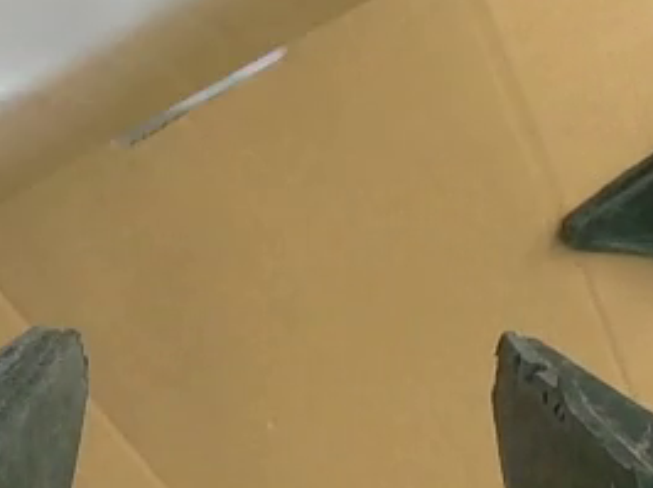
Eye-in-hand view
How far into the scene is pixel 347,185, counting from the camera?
I'd say 325mm.
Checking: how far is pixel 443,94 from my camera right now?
Looks like 319mm.
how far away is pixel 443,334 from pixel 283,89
Close to 117mm.
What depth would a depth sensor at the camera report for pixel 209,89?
It's 296mm away.
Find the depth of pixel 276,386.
I'd estimate 354mm.
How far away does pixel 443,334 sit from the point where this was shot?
That's 363mm.
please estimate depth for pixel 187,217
Its depth is about 316mm.
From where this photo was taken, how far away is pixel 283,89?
Looks like 304mm.
